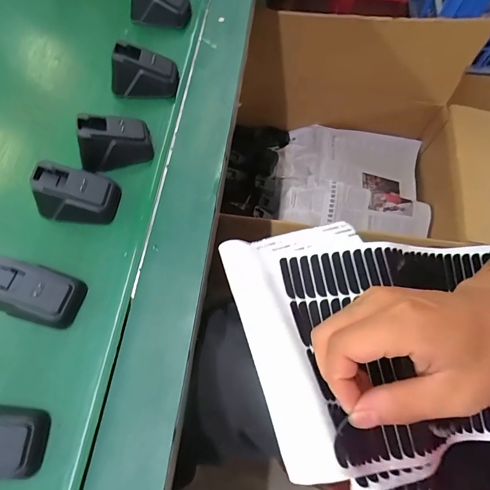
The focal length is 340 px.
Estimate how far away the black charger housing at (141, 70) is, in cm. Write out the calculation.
Endpoints: (111, 71), (178, 71)
True size ≈ 7.0 cm
Size in pixels = 178 - 111 = 67 px
Distance = focal length * true size / size in pixels = 340 * 7.0 / 67 = 35.5 cm
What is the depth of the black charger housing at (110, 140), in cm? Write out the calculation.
Endpoints: (78, 143), (152, 144)
True size ≈ 7.0 cm
Size in pixels = sqrt((152 - 78)^2 + (144 - 143)^2) = 74 px
Distance = focal length * true size / size in pixels = 340 * 7.0 / 74 = 32.2 cm
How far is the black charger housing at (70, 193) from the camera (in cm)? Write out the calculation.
Endpoints: (30, 183), (118, 206)
True size ≈ 7.9 cm
Size in pixels = sqrt((118 - 30)^2 + (206 - 183)^2) = 91 px
Distance = focal length * true size / size in pixels = 340 * 7.9 / 91 = 29.5 cm
